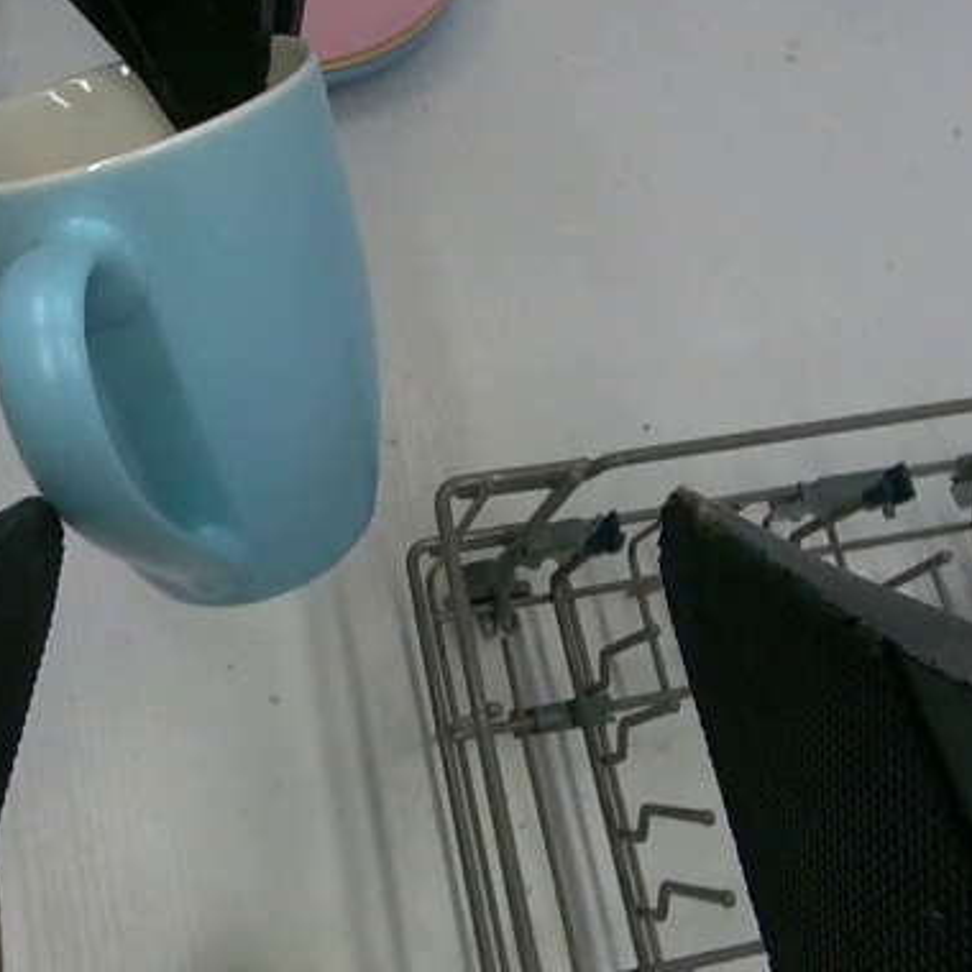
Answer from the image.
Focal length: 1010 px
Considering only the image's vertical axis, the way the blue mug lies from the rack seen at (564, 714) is up.
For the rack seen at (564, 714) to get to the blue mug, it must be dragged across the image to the left.
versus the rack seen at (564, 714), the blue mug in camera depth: closer
